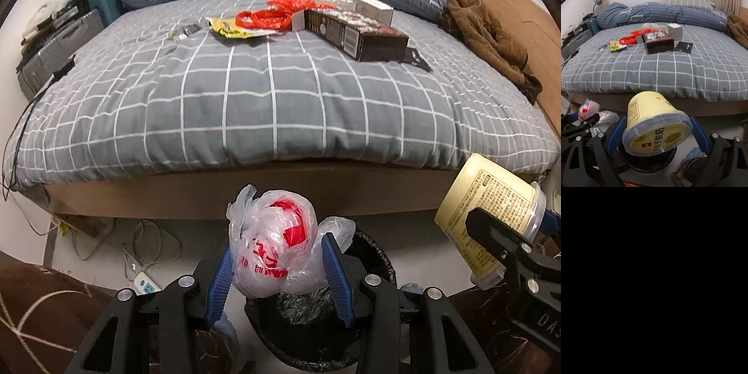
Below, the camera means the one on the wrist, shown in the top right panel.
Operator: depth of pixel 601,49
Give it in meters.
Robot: 0.334 m
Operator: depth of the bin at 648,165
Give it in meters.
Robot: 0.316 m
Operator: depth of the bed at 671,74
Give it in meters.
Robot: 0.228 m
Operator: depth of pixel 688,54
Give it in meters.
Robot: 0.259 m
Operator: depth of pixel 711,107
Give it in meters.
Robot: 0.324 m
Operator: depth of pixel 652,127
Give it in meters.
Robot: 0.070 m
